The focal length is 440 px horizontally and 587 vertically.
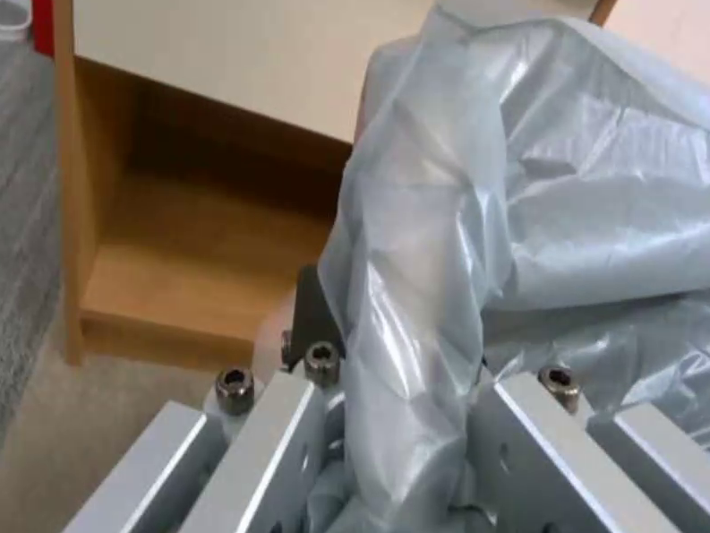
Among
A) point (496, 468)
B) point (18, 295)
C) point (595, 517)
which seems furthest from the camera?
point (18, 295)

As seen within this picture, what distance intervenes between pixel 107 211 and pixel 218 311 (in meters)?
0.150

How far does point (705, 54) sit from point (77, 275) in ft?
3.152

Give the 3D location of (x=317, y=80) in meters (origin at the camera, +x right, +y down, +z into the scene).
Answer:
(-0.028, -0.104, 0.321)

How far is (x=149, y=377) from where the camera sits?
471 mm

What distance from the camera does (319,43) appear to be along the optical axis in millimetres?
305

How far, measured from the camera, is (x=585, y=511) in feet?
0.227

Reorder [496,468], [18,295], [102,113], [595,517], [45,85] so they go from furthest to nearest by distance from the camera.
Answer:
[45,85] → [18,295] → [102,113] → [496,468] → [595,517]

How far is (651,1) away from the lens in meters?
0.688

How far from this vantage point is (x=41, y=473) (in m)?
0.384

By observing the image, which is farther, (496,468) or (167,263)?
(167,263)

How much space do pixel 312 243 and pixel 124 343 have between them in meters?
0.253

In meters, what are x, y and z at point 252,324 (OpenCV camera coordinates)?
(-0.115, 0.048, 0.486)

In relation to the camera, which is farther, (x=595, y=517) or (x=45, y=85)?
(x=45, y=85)

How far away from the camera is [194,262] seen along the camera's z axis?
0.500 meters

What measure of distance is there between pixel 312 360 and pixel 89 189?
1.219 feet

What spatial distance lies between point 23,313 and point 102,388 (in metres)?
0.115

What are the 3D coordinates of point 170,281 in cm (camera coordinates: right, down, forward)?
(-20.3, 1.2, 47.2)

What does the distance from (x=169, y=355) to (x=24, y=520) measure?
165mm

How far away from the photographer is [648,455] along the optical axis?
0.079 meters

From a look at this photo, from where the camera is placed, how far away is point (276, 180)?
0.649 m

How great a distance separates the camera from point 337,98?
33.1cm

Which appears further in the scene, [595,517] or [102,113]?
[102,113]
